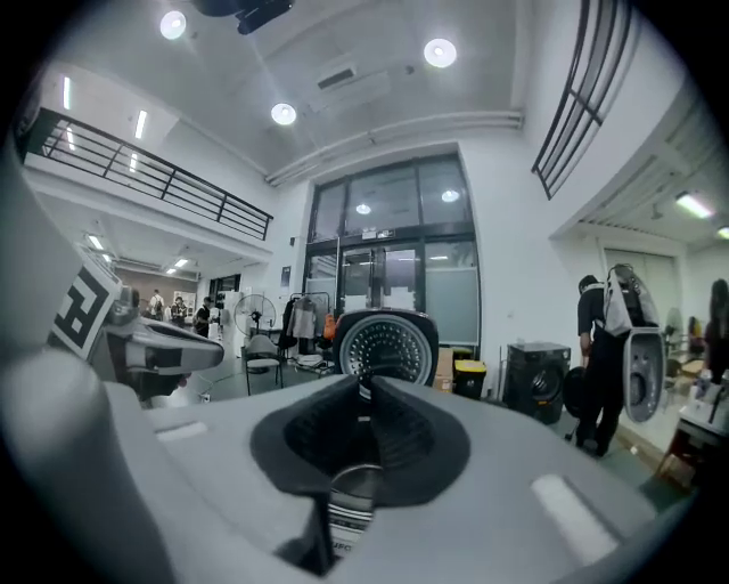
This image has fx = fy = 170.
The camera is separated from point (239,333) by 3.4 metres.
The straight-line distance between point (338,208) and point (340,163) is 1.1 metres.
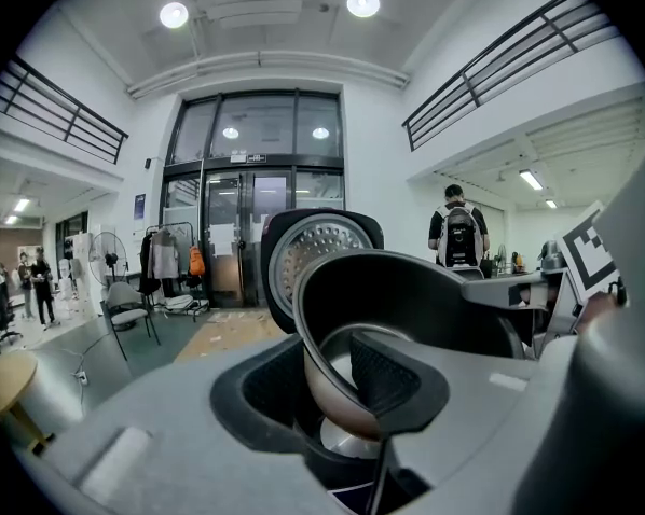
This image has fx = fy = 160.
The camera is separated from point (251,253) by 2.6 metres.
The straight-line distance between point (312,137) and point (181,199) is 2.7 metres.
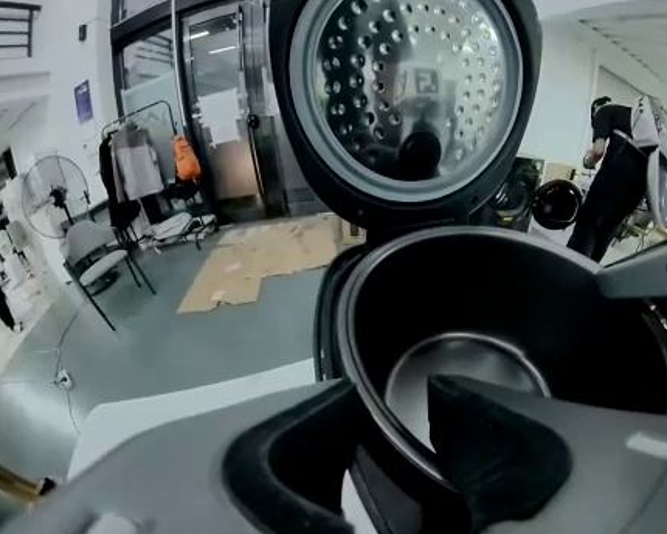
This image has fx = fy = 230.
The camera is separated from point (445,162) by 0.2 metres.
The straight-line distance between point (445,162) and point (487,216) is 1.9 metres.
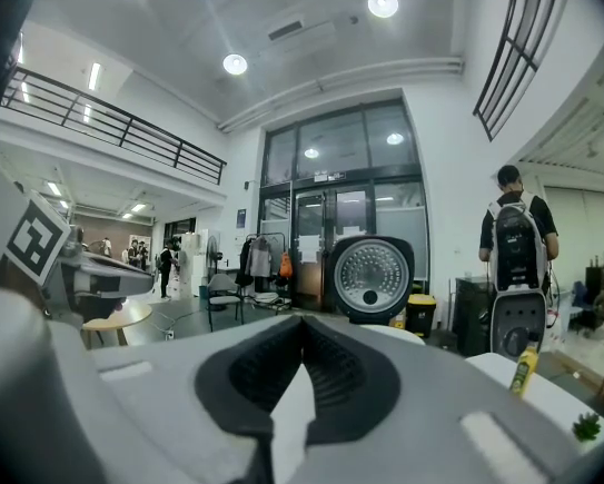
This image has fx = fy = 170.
The camera is separated from point (287,287) by 3.4 metres.
The straight-line distance between point (329,183) and point (386,178) is 1.1 metres.
